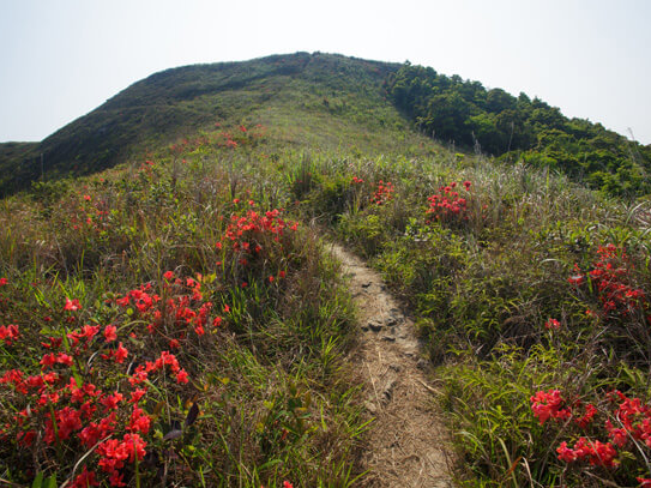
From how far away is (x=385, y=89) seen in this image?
1218 inches

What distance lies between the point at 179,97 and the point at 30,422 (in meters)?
33.6

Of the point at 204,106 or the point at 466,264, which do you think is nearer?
the point at 466,264

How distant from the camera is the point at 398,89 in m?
28.6

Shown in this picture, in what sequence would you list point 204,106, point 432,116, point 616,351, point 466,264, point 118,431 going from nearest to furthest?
point 118,431
point 616,351
point 466,264
point 432,116
point 204,106

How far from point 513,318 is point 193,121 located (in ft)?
80.3

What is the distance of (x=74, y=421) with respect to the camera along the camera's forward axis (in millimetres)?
1170

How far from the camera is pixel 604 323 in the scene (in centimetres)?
195

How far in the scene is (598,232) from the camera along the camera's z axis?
8.35ft

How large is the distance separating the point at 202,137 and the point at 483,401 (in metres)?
17.4

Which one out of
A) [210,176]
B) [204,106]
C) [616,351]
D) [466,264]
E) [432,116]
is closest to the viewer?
[616,351]

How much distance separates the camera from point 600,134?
1662cm

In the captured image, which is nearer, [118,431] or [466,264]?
[118,431]

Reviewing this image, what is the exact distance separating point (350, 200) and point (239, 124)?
54.7ft

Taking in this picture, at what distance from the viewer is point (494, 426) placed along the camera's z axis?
152 cm

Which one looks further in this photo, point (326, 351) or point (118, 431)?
point (326, 351)

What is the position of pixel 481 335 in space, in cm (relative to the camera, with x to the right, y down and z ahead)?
(106, 62, 218)

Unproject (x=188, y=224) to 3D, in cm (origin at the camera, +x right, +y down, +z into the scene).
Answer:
(-112, -16, 266)

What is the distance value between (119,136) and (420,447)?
29.3 metres

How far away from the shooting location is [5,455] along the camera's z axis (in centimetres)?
130

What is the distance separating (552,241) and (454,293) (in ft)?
2.88

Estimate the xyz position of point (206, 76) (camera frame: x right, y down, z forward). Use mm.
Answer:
(-12529, -17736, 34164)

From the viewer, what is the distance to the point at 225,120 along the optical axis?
20.9 meters
